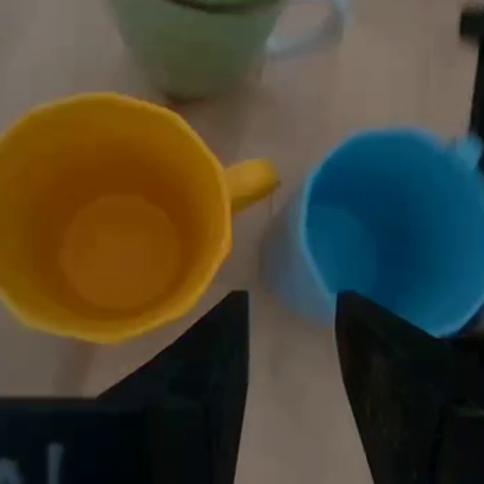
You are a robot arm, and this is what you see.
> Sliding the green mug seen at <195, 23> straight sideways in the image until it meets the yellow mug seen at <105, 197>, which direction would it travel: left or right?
Left
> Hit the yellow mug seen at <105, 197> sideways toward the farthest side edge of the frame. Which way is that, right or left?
Right
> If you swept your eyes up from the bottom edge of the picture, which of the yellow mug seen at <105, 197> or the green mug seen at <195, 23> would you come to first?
The yellow mug
